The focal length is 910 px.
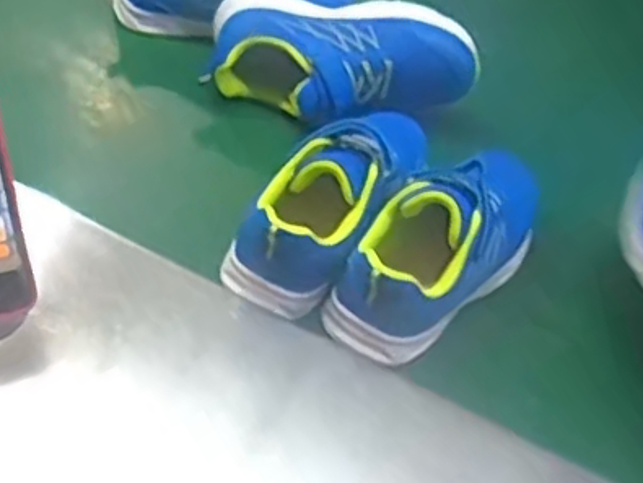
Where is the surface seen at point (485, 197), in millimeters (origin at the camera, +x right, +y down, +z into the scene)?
(106, -28, 626)

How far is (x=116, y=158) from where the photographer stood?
72.7 centimetres

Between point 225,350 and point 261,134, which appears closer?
point 225,350

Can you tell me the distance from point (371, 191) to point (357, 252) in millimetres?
48

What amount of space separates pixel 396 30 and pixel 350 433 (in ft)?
1.085

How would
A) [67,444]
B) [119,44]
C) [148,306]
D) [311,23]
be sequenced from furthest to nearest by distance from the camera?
[119,44] > [311,23] > [148,306] > [67,444]

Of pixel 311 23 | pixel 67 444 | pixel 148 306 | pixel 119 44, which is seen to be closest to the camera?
pixel 67 444

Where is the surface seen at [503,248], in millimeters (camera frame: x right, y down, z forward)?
(121, 6, 644)

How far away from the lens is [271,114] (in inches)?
29.65

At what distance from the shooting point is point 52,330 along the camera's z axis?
1.823 feet

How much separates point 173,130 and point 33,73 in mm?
146

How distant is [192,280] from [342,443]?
0.147 meters

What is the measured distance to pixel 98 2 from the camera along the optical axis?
83.8 cm

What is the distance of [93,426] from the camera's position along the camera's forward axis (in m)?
0.534

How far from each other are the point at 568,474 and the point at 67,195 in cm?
41.8

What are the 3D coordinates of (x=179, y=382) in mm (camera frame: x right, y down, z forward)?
(-89, 88, 558)

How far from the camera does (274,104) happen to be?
29.88 inches

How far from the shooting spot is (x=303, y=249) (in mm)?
582

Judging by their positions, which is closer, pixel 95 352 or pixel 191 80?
pixel 95 352

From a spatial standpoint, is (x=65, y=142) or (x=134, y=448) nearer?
(x=134, y=448)

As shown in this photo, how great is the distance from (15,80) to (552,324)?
0.478 meters

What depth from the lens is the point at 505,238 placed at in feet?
2.123

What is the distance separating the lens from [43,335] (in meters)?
0.552
